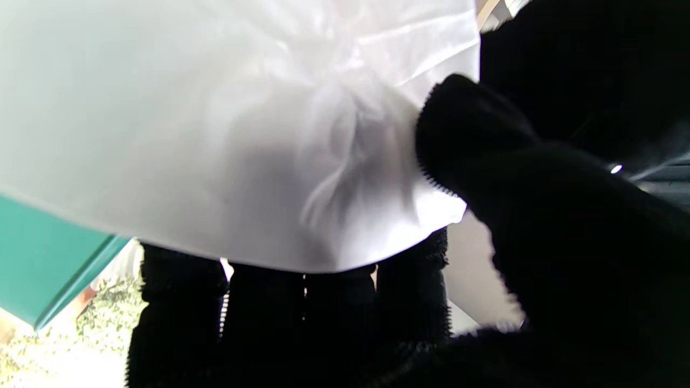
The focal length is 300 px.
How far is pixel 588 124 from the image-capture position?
13.9cm

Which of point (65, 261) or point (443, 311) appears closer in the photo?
point (443, 311)

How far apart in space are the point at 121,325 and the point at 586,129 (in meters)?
0.687

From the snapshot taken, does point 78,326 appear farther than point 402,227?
Yes

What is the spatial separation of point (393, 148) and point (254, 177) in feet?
0.149

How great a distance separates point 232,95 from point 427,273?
0.294 feet

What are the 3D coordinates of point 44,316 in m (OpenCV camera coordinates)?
(-0.187, 0.079, 0.185)

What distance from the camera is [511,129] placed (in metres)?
0.068

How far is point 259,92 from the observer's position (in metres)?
0.095

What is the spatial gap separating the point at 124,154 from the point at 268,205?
4.6cm

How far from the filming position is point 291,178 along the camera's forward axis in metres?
0.094

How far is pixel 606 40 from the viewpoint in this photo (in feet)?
0.434

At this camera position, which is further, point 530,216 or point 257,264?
point 257,264

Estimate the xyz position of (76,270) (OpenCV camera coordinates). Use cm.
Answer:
(-16.8, 5.1, 18.9)

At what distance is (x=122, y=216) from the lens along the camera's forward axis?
0.090 meters

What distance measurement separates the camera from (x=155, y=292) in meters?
0.093

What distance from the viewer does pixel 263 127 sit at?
94 mm
